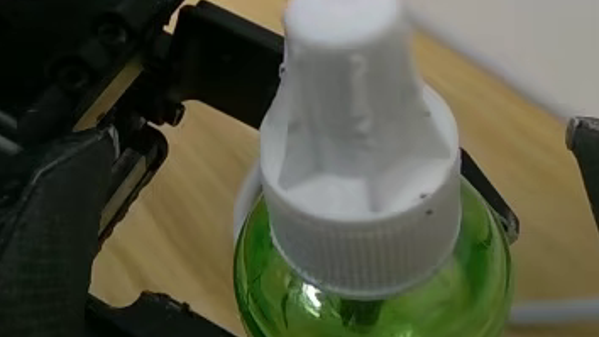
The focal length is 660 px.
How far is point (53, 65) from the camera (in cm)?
10.6
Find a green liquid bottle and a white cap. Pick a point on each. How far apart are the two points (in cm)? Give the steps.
Green liquid bottle: at (376, 271), depth ≈ 9.6 cm
White cap: at (361, 156), depth ≈ 8.9 cm
Difference in the image plane ≈ 1.8 cm
Depth difference = 9.6 - 8.9 = 0.7 cm
Distance = √(difference in the image plane² + depth difference²) = √(1.8² + 0.7²) = 1.9 cm
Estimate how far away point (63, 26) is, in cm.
10.9
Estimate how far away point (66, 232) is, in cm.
8.1
